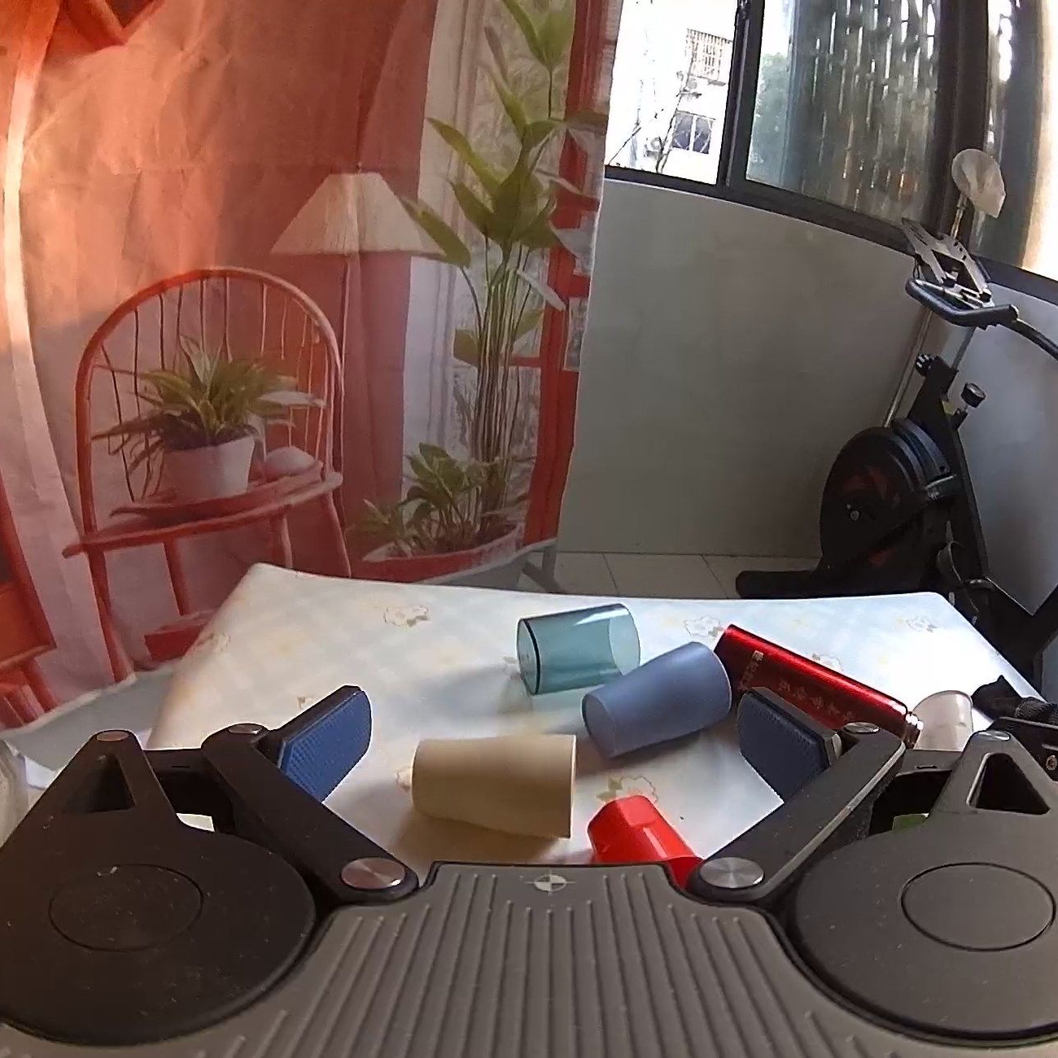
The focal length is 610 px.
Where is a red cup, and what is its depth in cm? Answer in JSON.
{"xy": [639, 831], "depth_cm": 34.7}
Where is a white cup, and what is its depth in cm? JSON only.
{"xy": [944, 717], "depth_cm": 45.0}
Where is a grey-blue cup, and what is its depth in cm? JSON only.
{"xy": [657, 698], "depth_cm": 45.4}
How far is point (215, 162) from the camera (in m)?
0.579
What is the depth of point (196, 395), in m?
0.726
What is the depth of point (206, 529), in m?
0.823
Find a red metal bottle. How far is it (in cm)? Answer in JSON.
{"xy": [812, 688], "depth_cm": 47.9}
